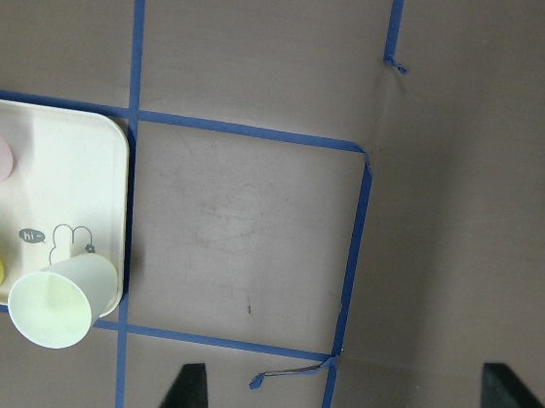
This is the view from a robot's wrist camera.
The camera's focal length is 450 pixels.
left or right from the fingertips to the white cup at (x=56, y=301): left
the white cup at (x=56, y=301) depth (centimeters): 47
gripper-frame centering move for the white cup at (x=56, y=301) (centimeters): left 28, down 7
